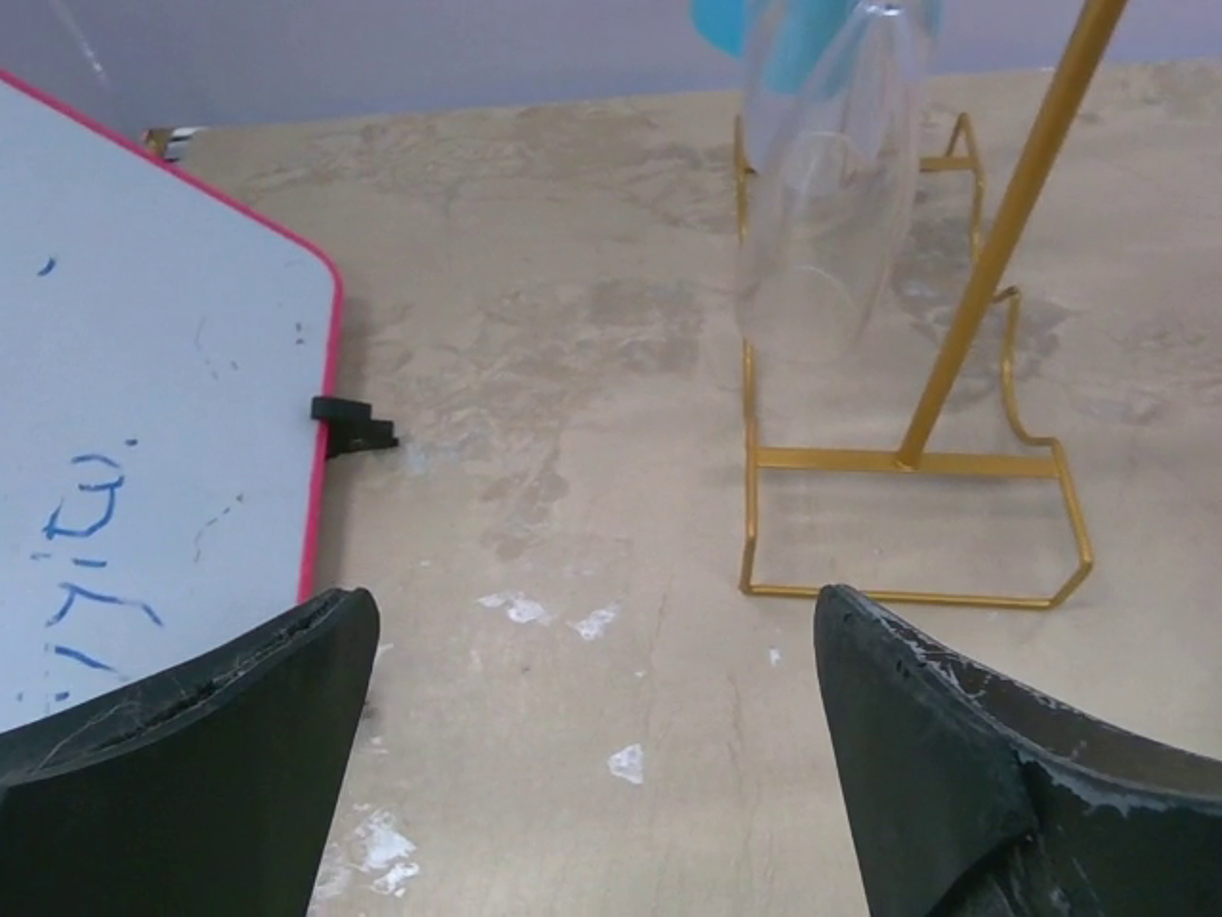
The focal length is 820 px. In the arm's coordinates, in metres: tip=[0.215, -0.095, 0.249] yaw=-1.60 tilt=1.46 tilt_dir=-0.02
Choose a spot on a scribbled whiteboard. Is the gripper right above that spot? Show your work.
Scribbled whiteboard: pixel (73, 325)
Spot straight below the gripper: (649, 862)
Offset right in the picture ≈ -0.249 m
Offset up in the picture ≈ 0.195 m
Picture right, in the arm's axes = (cos(yaw), sin(yaw)) = (cos(-1.60), sin(-1.60)) = (-0.029, -1.000)
Picture up, in the arm's axes = (-sin(yaw), cos(yaw)) = (1.000, -0.029)
Move = offset right × picture right + offset up × picture up = -0.249 × (-0.029, -1.000) + 0.195 × (1.000, -0.029) = (0.202, 0.243) m
Target = tip + move = (0.215, -0.095) + (0.202, 0.243) = (0.417, 0.148) m
Length of the move = √(0.202² + 0.243²) = 0.316 m
Lined up (within 0.02 m)? 0.316 ≥ 0.02, so no
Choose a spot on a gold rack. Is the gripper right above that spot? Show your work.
Gold rack: pixel (1001, 467)
Spot straight below the gripper: (649, 862)
Offset right in the picture ≈ 0.172 m
Offset up in the picture ≈ 0.163 m
Picture right, in the arm's axes = (cos(yaw), sin(yaw)) = (cos(-1.60), sin(-1.60)) = (-0.029, -1.000)
Picture up, in the arm's axes = (-sin(yaw), cos(yaw)) = (1.000, -0.029)
Move = offset right × picture right + offset up × picture up = 0.172 × (-0.029, -1.000) + 0.163 × (1.000, -0.029) = (0.158, -0.177) m
Target = tip + move = (0.215, -0.095) + (0.158, -0.177) = (0.373, -0.272) m
Length of the move = √(0.158² + (-0.177)²) = 0.237 m
Lined up (within 0.02 m)? 0.237 ≥ 0.02, so no
